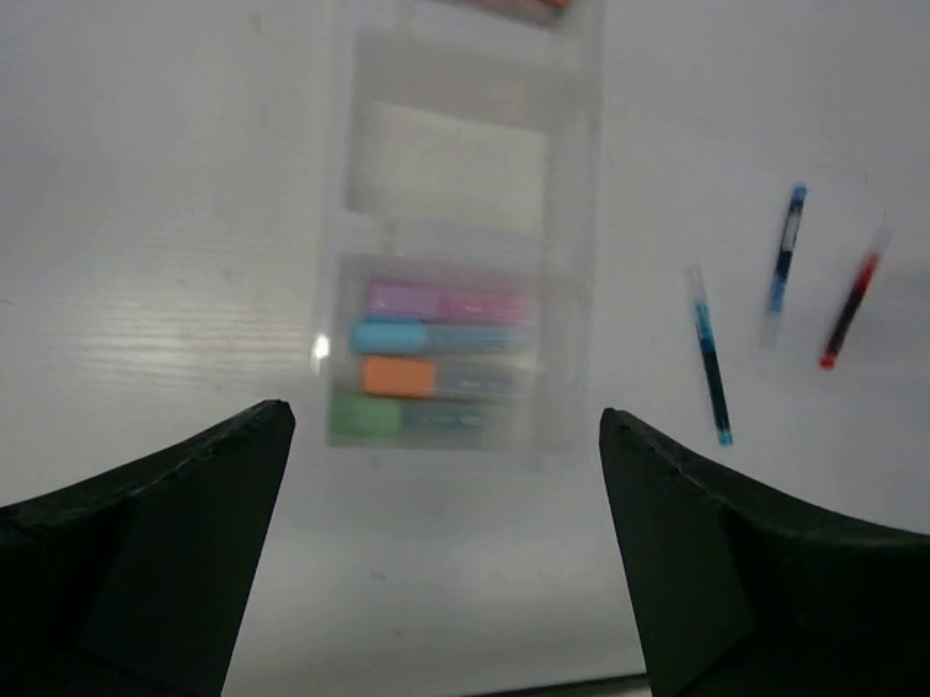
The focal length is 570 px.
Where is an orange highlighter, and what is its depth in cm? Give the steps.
Location: (414, 378)
Endpoints: (362, 374), (519, 387)
Span in the image = √((519 - 362)² + (387 - 374)²) = 158 px
Actual span ≈ 10.6 cm
Distance = focal length × actual span / span in the image = 570 × 10.6 / 158 = 38.2 cm
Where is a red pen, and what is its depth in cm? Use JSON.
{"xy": [829, 362], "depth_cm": 47.1}
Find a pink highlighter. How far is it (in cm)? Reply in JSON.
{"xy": [427, 304], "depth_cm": 35.7}
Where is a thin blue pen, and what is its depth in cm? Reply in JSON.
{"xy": [699, 296], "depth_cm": 43.8}
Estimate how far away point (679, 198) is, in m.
0.436
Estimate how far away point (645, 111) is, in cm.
43.1
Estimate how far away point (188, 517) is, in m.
0.097
